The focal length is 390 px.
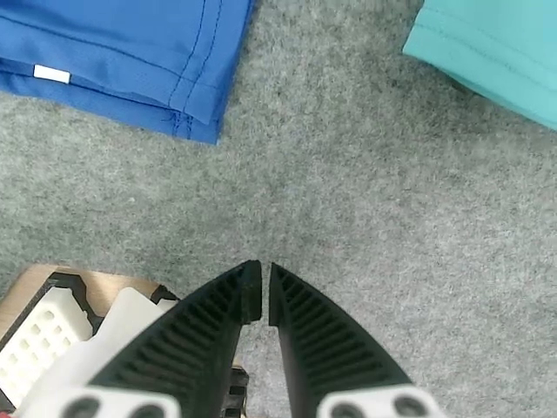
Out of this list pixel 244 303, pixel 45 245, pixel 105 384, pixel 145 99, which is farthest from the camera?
pixel 45 245

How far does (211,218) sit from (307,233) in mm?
52

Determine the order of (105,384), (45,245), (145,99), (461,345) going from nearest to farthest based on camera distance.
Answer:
(105,384) → (145,99) → (45,245) → (461,345)

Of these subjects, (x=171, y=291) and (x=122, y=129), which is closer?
(x=122, y=129)

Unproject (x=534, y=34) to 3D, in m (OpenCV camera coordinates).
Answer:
(0.096, -0.068, 0.151)

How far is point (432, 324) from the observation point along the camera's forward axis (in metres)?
0.239

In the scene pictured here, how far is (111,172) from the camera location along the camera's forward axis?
189mm

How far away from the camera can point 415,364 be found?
24.7 cm

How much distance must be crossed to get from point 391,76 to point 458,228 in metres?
0.093

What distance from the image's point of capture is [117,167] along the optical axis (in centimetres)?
18.9

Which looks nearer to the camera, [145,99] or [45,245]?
[145,99]

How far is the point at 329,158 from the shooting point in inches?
7.84

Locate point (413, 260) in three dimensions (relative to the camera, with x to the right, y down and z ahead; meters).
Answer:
(0.072, 0.029, 0.223)

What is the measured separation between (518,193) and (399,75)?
96 millimetres

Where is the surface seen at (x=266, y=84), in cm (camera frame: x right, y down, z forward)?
(-1.0, -5.9, 18.5)

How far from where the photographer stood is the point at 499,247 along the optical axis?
0.227 meters

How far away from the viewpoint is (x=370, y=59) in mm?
186

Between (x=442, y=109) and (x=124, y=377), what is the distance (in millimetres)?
182

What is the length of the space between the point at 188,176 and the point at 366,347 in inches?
5.03

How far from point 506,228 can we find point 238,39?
0.176m

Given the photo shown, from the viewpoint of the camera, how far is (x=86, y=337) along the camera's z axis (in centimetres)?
20.9

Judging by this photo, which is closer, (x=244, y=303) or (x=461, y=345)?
(x=244, y=303)

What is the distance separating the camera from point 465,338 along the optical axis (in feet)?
0.804
